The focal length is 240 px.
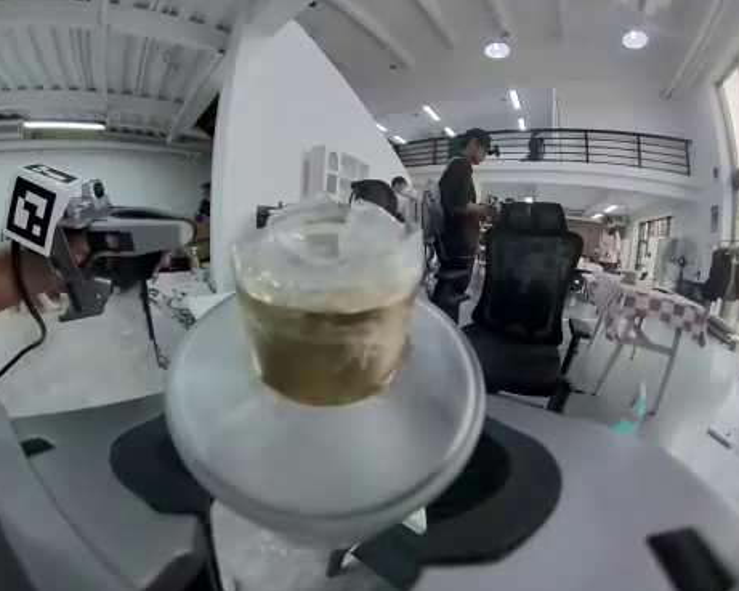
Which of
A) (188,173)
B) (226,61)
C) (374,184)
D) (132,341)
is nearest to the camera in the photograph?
(374,184)

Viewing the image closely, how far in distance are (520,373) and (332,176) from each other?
8.951 ft

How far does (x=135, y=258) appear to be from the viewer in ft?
0.583

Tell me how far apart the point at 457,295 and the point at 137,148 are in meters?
5.113

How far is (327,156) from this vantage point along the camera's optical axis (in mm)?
2537

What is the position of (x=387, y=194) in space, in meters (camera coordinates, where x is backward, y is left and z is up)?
(-1.074, -0.092, 0.469)

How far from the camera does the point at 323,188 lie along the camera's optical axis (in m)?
2.628

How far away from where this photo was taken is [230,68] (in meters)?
1.042

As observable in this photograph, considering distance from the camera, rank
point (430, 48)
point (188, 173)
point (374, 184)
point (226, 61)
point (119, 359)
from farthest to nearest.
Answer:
point (430, 48) → point (188, 173) → point (119, 359) → point (226, 61) → point (374, 184)

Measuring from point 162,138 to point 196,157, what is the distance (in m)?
0.783

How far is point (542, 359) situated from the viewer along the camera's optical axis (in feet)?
3.242

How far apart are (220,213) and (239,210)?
0.130 metres

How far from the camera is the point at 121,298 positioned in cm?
256.2

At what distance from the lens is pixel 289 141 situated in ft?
7.575

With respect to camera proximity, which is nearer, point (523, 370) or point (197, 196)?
point (523, 370)

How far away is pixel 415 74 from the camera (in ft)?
17.941

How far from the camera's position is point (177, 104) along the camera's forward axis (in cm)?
206.3

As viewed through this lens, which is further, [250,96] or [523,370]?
[250,96]

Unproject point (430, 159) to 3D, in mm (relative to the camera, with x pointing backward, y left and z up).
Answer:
(-6356, -1877, 3879)

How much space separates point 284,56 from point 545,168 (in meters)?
6.113

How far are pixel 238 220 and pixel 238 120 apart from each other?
67.0 cm

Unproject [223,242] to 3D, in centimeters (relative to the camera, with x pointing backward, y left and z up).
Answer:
(-133.8, 92.9, 32.7)

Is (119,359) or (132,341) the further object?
(132,341)
